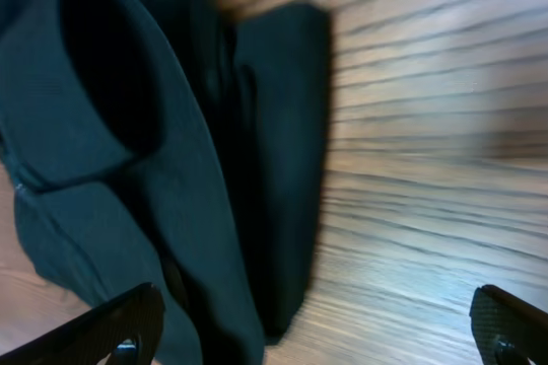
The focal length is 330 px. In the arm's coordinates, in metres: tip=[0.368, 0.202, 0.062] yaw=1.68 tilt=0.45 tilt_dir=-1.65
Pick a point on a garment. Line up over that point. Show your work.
Garment: at (162, 102)
Going straight down, the gripper lands at: (383, 207)
Error right in the picture: about -0.080 m
Error up in the picture: about 0.050 m
Picture right, in the arm's axes = (cos(yaw), sin(yaw)) = (cos(1.68), sin(1.68)) = (-0.109, 0.994)
Picture up, in the arm's axes = (-sin(yaw), cos(yaw)) = (-0.994, -0.109)
Move = error right * picture right + error up * picture up = -0.080 * (-0.109, 0.994) + 0.050 * (-0.994, -0.109) = (-0.041, -0.085) m
Target = tip + move = (0.368, 0.202) + (-0.041, -0.085) = (0.327, 0.117) m
Distance to move = sqrt((-0.041)^2 + (-0.085)^2) = 0.094 m
Already lined up (within 0.02 m)? 0.094 >= 0.02, so no
